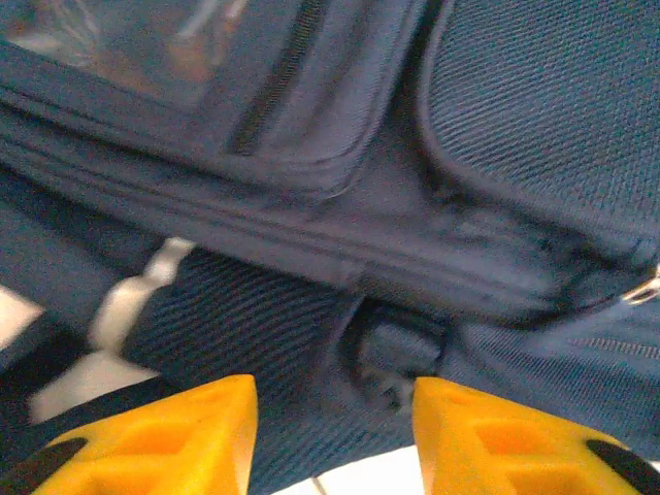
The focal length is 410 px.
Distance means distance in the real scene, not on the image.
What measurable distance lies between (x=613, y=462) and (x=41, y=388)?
0.199 meters

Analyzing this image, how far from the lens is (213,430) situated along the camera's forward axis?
68mm

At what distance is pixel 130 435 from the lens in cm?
6.7

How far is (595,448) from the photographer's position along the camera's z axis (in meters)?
0.062

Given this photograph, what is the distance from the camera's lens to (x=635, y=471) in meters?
0.057

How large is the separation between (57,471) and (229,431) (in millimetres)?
26

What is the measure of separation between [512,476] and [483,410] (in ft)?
0.058

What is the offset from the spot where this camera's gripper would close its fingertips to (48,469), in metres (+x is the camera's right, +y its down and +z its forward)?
(-0.041, -0.003, -0.036)

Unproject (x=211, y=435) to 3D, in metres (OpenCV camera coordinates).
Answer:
(-0.019, 0.030, 0.066)

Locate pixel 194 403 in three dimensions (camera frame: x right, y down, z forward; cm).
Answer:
(-2.5, 2.9, 7.7)

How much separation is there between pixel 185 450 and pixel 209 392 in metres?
0.020

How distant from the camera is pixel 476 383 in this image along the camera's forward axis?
0.416 ft

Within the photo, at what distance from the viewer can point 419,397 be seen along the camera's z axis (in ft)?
0.296

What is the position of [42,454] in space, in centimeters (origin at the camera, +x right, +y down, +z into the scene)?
(-4.3, 3.1, 6.1)

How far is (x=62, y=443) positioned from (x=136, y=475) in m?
0.015

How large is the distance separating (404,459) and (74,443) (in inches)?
5.40

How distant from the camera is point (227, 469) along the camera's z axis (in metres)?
0.071

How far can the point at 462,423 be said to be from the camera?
7.0 cm

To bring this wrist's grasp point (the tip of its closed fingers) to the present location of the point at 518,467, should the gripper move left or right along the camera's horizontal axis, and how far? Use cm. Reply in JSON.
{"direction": "right", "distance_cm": 2.6}

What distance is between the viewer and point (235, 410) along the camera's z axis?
0.076 m
